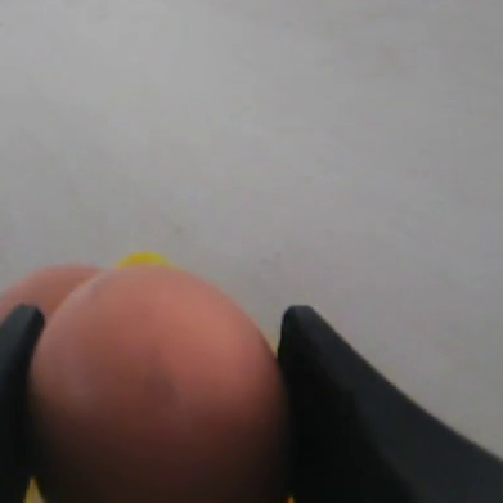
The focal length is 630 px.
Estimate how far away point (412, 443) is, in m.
0.075
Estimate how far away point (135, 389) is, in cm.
8.6
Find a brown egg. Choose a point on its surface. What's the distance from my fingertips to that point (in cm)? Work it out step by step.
Where the fingertips would meet: at (165, 350), depth: about 12.0 cm
Brown egg: at (157, 386), depth: about 8.6 cm
Ahead = object depth - fingertip depth = 8.6 - 12.0 = -3.4 cm
Right of the fingertips: about -0.1 cm
Down from the fingertips: about -0.4 cm
Distance = sqrt(ahead^2 + right^2 + down^2) = sqrt((-3.4)^2 + (-0.1)^2 + (-0.4)^2) = 3.4 cm
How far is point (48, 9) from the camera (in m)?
0.550
